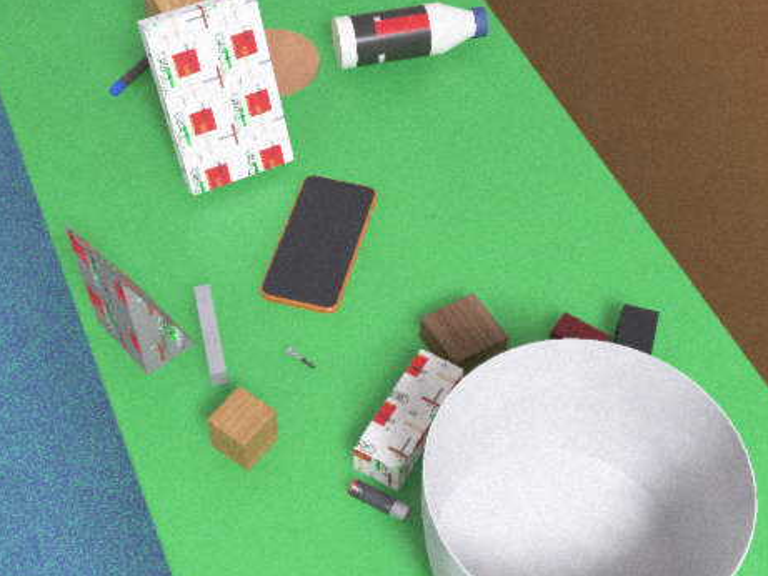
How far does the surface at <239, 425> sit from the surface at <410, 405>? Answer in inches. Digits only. 5
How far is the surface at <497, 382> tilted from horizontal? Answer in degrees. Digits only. 87
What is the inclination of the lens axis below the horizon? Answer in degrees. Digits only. 53
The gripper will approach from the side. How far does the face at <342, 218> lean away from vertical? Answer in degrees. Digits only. 90
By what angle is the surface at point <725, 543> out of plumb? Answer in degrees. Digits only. 5
